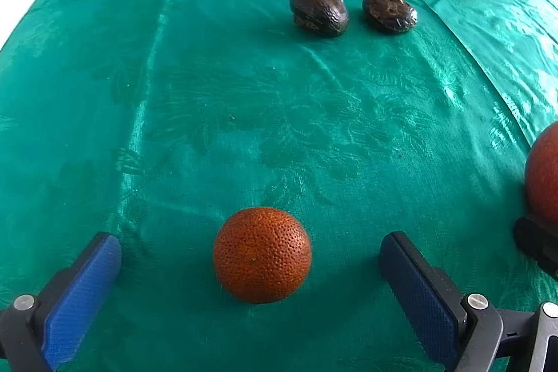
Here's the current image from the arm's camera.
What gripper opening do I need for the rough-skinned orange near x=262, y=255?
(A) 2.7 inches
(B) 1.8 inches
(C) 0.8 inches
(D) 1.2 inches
D
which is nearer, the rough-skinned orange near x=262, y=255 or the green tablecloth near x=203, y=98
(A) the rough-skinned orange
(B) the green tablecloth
A
